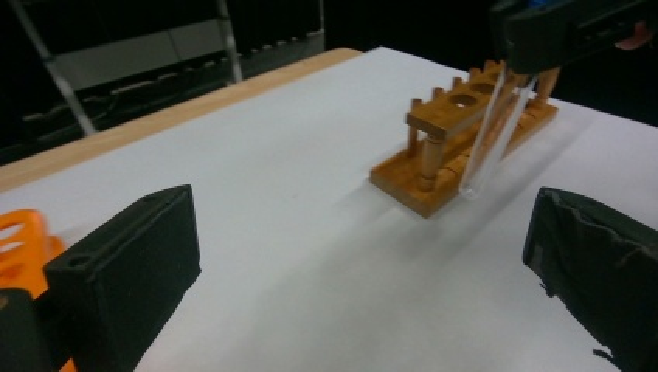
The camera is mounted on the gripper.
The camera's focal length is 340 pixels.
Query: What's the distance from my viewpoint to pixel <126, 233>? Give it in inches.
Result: 2.6
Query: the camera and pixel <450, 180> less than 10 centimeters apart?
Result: No
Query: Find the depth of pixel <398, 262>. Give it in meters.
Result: 0.250
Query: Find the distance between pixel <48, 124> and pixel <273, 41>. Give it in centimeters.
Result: 143.5
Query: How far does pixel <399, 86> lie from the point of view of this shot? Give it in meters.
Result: 0.478
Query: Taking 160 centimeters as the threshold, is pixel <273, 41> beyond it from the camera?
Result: Yes
